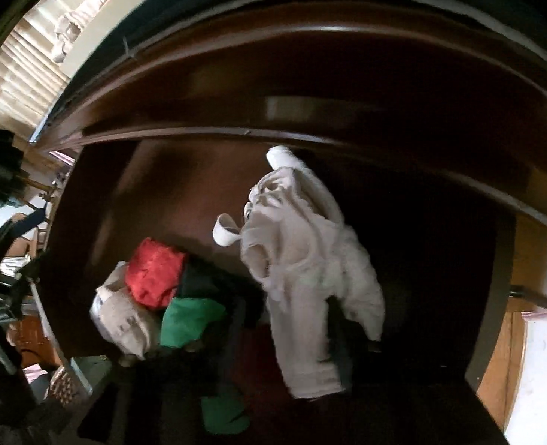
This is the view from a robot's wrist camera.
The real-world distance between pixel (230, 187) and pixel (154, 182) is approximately 12cm.
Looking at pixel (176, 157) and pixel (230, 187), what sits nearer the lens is pixel (230, 187).
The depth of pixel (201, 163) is 24cm.
